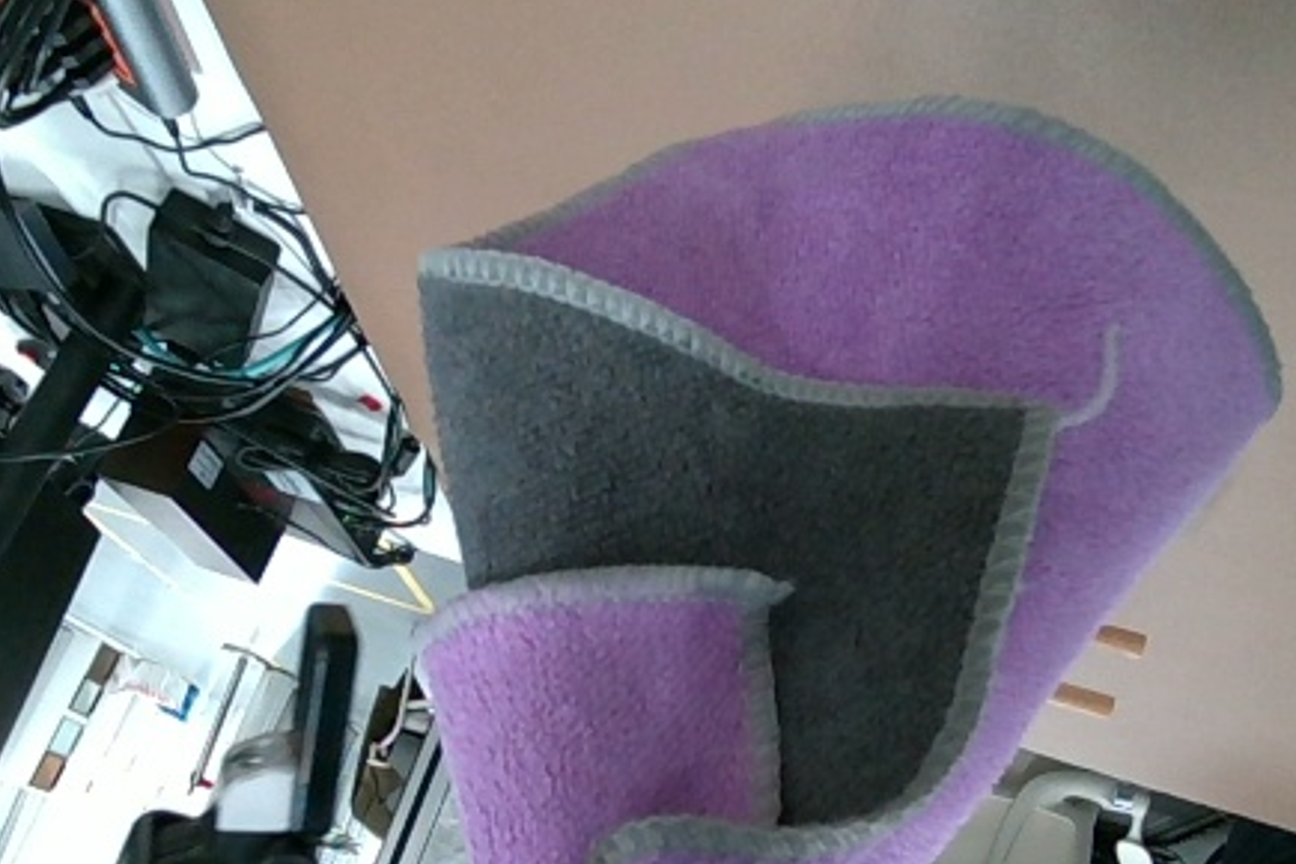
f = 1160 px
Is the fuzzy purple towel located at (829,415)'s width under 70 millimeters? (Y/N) N
